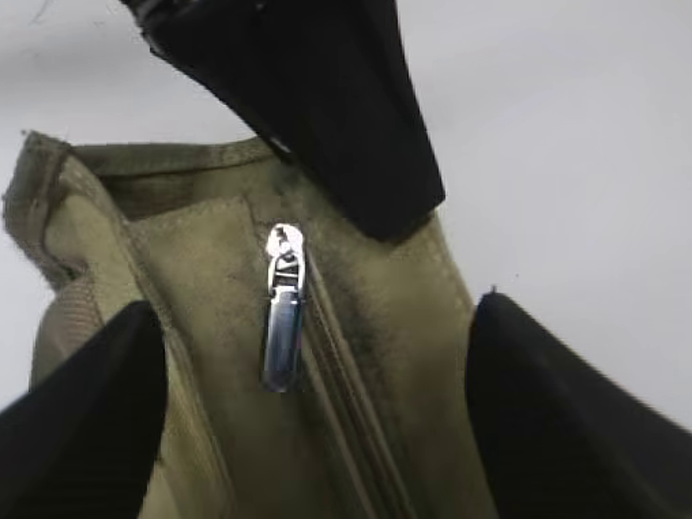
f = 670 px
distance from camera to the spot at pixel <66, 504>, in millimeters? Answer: Depth: 78 mm.
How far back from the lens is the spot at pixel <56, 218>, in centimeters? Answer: Its depth is about 17.2 cm.
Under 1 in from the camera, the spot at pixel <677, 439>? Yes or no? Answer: No.
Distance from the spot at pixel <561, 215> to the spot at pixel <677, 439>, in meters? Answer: Just about 0.335 m.
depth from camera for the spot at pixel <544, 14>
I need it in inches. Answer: Somewhere near 17.5 in.
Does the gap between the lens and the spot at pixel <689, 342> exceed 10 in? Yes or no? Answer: Yes.
